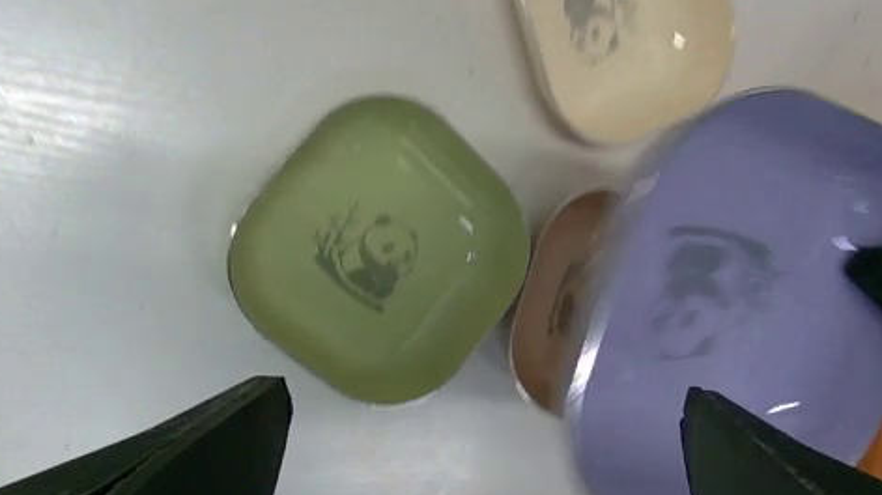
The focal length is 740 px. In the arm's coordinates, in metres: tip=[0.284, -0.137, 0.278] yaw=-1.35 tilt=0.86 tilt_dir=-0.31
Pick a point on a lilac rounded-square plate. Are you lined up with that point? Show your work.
Lilac rounded-square plate: at (727, 296)
Going straight down, the gripper lands at: (247, 274)
Gap right in the picture ≈ 0.138 m
Gap up in the picture ≈ 0.004 m
Picture right, in the arm's axes = (cos(yaw), sin(yaw)) = (cos(-1.35), sin(-1.35)) = (0.219, -0.976)
Picture up, in the arm's axes = (-sin(yaw), cos(yaw)) = (0.976, 0.219)
Move = gap right × picture right + gap up × picture up = 0.138 × (0.219, -0.976) + 0.004 × (0.976, 0.219) = (0.034, -0.134) m
Target = tip + move = (0.284, -0.137) + (0.034, -0.134) = (0.318, -0.271) m
Length of the move = √(0.034² + (-0.134)²) = 0.138 m
Lined up (within 0.02 m)? 0.138 ≥ 0.02, so no
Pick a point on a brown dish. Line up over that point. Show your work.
Brown dish: at (544, 314)
Going straight down, the gripper lands at: (247, 274)
Gap right in the picture ≈ 0.181 m
Gap up in the picture ≈ -0.037 m
Picture right, in the arm's axes = (cos(yaw), sin(yaw)) = (cos(-1.35), sin(-1.35)) = (0.219, -0.976)
Picture up, in the arm's axes = (-sin(yaw), cos(yaw)) = (0.976, 0.219)
Move = gap right × picture right + gap up × picture up = 0.181 × (0.219, -0.976) + (-0.037) × (0.976, 0.219) = (0.004, -0.185) m
Target = tip + move = (0.284, -0.137) + (0.004, -0.185) = (0.288, -0.322) m
Length of the move = √(0.004² + (-0.185)²) = 0.185 m
Lined up before the move (within 0.02 m)? 0.185 ≥ 0.02, so no
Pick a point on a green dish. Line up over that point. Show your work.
Green dish: at (380, 254)
Going straight down, the gripper lands at: (247, 274)
Gap right in the picture ≈ 0.073 m
Gap up in the picture ≈ 0.006 m
Picture right, in the arm's axes = (cos(yaw), sin(yaw)) = (cos(-1.35), sin(-1.35)) = (0.219, -0.976)
Picture up, in the arm's axes = (-sin(yaw), cos(yaw)) = (0.976, 0.219)
Move = gap right × picture right + gap up × picture up = 0.073 × (0.219, -0.976) + 0.006 × (0.976, 0.219) = (0.022, -0.070) m
Target = tip + move = (0.284, -0.137) + (0.022, -0.070) = (0.306, -0.207) m
Length of the move = √(0.022² + (-0.070)²) = 0.073 m
Lined up before the move (within 0.02 m)? 0.073 ≥ 0.02, so no
